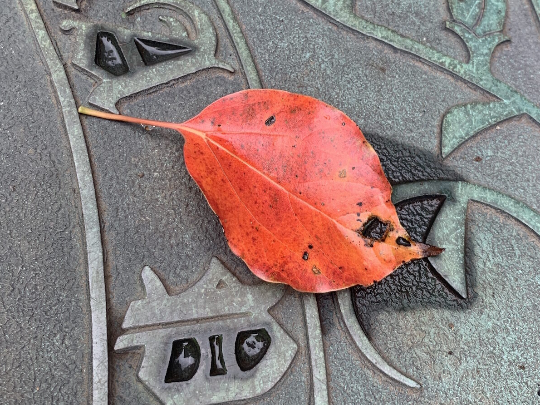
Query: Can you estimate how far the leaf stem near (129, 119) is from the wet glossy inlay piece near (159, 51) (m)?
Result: 0.024
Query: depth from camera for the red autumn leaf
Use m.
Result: 0.175
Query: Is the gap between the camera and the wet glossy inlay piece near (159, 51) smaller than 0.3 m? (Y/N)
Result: Y.
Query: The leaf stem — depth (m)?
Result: 0.193
